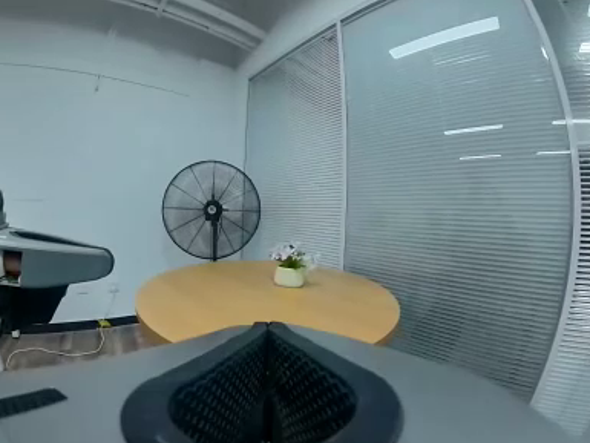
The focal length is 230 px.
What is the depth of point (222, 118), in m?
2.239
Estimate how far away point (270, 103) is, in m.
1.883
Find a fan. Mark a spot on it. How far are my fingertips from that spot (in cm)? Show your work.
Where the fingertips would meet: pixel (254, 318), depth ~ 10.7 cm
Fan: pixel (210, 207), depth ~ 181.1 cm
Ahead = object depth - fingertip depth = 181.1 - 10.7 = 170.4 cm
Right of the fingertips ~ -45.5 cm
Down from the fingertips ~ -7.6 cm
Straight-line distance = sqrt(ahead**2 + right**2 + down**2) = sqrt(170.4**2 + (-45.5)**2 + (-7.6)**2) = 176.5 cm
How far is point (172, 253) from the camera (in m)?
1.985
